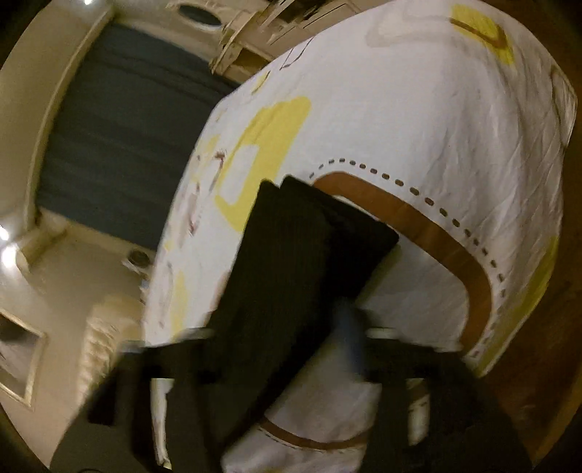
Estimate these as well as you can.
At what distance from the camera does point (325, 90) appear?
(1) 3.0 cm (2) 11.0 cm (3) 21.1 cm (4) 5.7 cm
3
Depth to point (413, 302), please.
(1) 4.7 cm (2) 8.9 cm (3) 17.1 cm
2
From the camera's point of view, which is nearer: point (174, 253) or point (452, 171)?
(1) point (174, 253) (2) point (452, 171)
2
